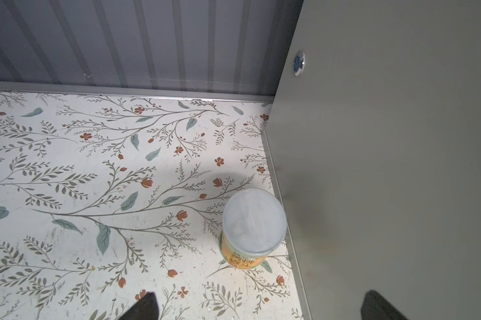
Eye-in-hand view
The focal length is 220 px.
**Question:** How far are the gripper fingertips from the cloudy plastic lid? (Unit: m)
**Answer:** 0.150 m

